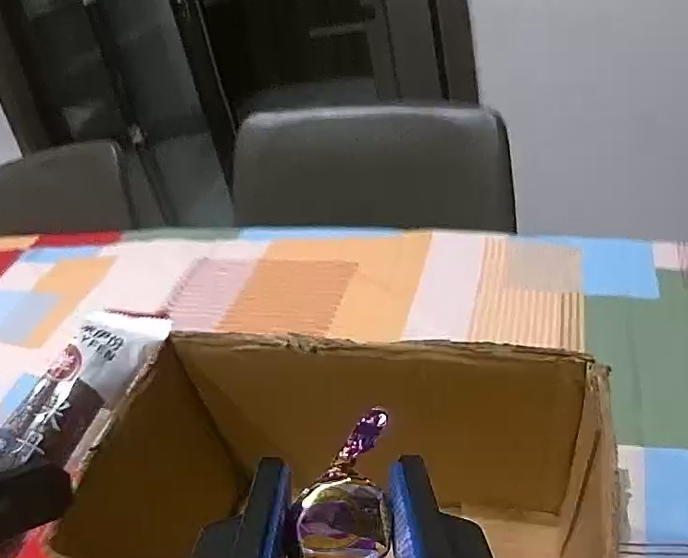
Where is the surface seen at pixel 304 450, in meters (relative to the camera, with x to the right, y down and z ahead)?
(-0.025, 0.107, 0.345)

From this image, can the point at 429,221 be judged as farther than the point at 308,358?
Yes

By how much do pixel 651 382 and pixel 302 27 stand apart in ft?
10.835

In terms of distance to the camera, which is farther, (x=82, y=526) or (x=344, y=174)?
(x=344, y=174)

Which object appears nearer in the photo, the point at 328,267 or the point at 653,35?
the point at 328,267

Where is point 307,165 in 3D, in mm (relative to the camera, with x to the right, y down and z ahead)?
(-46, -147, 725)

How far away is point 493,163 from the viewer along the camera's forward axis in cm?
63.0

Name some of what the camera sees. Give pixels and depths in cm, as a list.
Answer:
- open cardboard box [193,451]: 33.3 cm

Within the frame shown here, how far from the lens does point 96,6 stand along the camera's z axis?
1.507 meters

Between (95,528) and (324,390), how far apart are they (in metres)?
0.142

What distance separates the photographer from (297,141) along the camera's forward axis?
0.726 meters

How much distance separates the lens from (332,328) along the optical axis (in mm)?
529

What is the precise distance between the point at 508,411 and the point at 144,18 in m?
1.648

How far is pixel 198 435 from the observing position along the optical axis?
0.340m

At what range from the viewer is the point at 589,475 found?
24.0cm

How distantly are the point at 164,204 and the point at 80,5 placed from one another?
2.555 feet

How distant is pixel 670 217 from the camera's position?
1.298 metres

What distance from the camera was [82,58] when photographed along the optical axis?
165.4 cm
